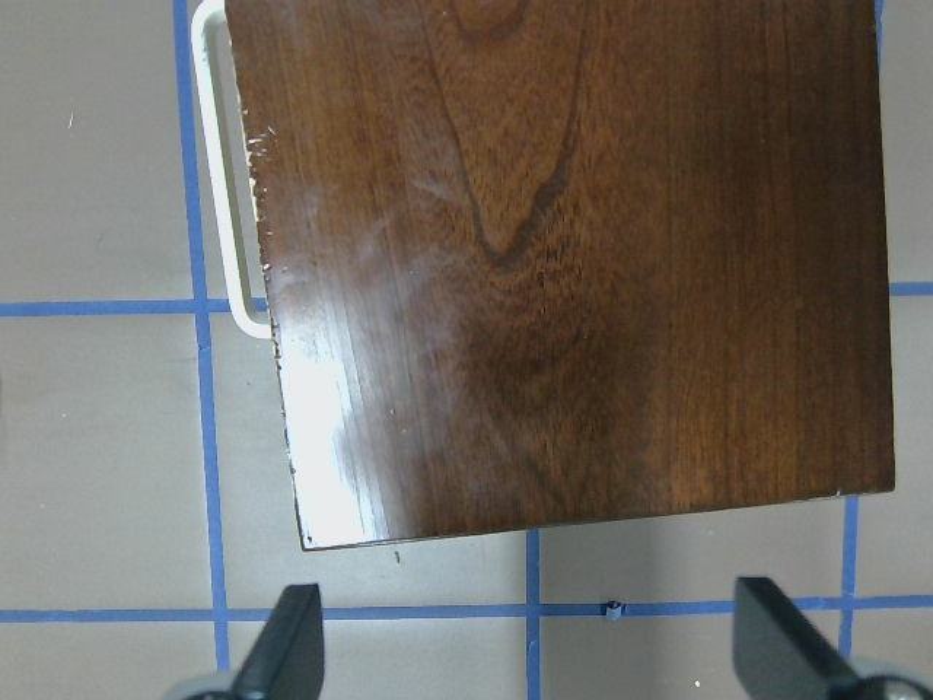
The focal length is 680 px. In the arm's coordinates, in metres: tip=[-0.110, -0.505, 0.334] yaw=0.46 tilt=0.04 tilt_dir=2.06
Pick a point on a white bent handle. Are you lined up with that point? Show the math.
White bent handle: pixel (222, 174)
Where the gripper would land: (502, 465)
Error right in the image: about -0.136 m
Error up in the image: about 0.138 m
Image right, in the arm's axes = (cos(yaw), sin(yaw)) = (cos(0.46), sin(0.46)) = (0.896, 0.444)
Image up, in the arm's axes = (-sin(yaw), cos(yaw)) = (-0.444, 0.896)
Move = error right * image right + error up * image up = -0.136 * (0.896, 0.444) + 0.138 * (-0.444, 0.896) = (-0.183, 0.063) m
Goal = tip + move = (-0.110, -0.505) + (-0.183, 0.063) = (-0.293, -0.442) m
Distance to move = sqrt((-0.183)^2 + 0.063^2) = 0.194 m
Lined up (within 0.02 m)? 0.194 >= 0.02, so no
